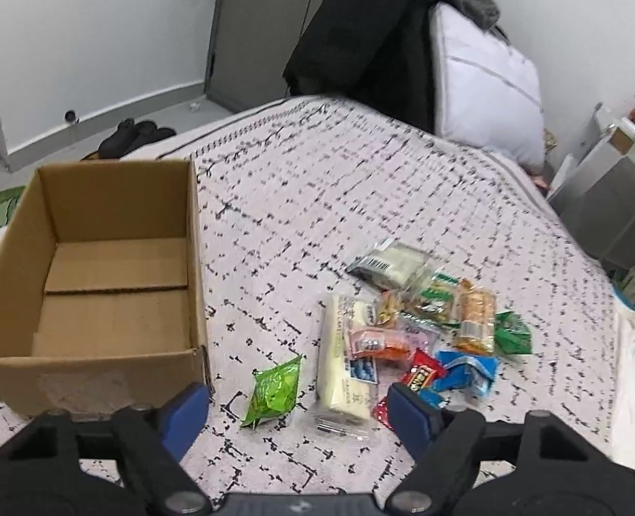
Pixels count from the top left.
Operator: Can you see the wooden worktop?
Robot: no
Operator: Can you see a white pillow?
Robot: yes
Operator: For my depth test, please say which of the spot at pixel (31, 92) and the small green packet at pixel (274, 390) is the farther object. Answer "N/A" if you can't see it.
Robot: the spot at pixel (31, 92)
Operator: Quick check: how far is the spot at pixel (556, 38) from the spot at pixel (392, 153)? Round it.
Robot: approx. 26 inches
Operator: Distance of the spot at pixel (452, 330) from the lens? Round it.
Robot: approx. 15 inches
